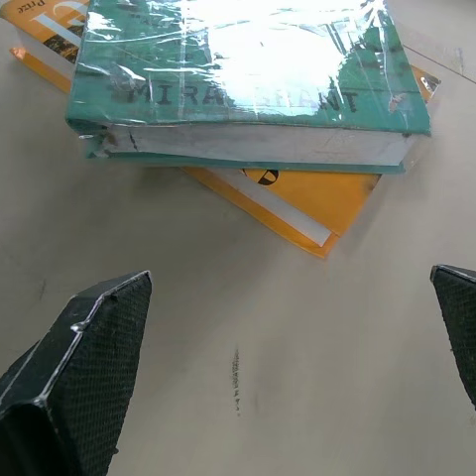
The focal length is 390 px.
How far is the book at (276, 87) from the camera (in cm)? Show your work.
Actual span ≈ 17.3 cm
Edge pixels: (71, 87), (418, 87)
Apparent span = 418 - 71 = 347 px
Depth = focal length * actual span / apparent span = 390 * 17.3 / 347 = 19.4 cm
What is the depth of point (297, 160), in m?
0.205
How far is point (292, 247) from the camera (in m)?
0.205
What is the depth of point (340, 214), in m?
0.203
